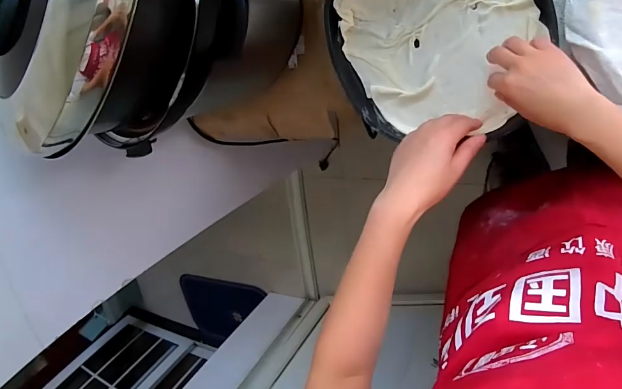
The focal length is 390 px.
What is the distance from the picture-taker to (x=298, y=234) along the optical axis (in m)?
1.641

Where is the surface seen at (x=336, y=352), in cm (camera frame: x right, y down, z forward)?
(2.0, 15.5, 36.6)

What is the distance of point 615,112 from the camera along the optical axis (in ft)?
0.861

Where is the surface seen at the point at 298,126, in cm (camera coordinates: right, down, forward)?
(-2.2, -11.2, 64.6)

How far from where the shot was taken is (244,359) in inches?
53.10

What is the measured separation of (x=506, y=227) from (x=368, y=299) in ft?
1.048

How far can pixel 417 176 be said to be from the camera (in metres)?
0.372

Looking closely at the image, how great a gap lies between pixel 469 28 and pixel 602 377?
0.405m

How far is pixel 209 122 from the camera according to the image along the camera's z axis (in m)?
0.701

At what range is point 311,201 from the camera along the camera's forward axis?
1579 mm

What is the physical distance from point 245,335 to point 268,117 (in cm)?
109.8

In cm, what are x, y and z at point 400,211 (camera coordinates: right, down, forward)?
(8.6, 1.6, 37.3)

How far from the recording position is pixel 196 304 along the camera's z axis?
2.187 metres

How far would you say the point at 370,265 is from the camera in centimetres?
37.7

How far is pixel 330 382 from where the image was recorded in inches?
14.19
